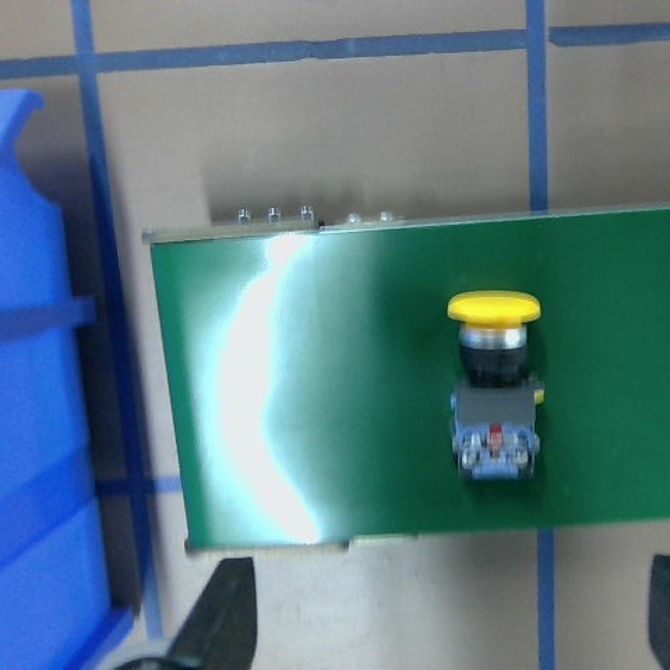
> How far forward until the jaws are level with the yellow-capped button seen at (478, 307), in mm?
roughly 137 millimeters
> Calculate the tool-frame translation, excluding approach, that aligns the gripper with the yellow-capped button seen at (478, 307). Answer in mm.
right 18 millimeters, up 56 millimeters
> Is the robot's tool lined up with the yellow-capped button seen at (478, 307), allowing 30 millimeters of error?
no
